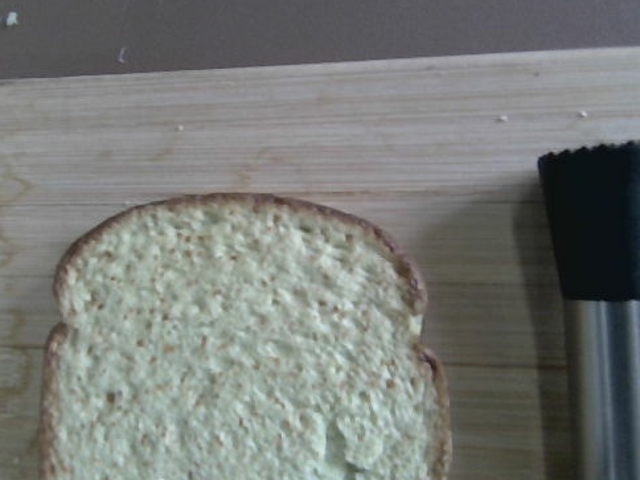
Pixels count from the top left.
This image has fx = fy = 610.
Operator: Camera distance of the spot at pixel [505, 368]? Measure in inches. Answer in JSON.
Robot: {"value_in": 6.7}
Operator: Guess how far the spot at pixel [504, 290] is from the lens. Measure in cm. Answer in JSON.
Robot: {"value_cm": 17.1}
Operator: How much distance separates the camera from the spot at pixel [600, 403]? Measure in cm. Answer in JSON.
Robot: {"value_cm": 14.7}
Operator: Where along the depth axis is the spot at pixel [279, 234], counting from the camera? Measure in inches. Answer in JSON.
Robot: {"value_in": 6.3}
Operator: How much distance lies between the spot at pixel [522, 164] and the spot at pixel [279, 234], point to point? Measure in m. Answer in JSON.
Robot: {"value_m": 0.069}
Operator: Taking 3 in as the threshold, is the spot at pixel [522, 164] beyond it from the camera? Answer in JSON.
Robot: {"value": true}
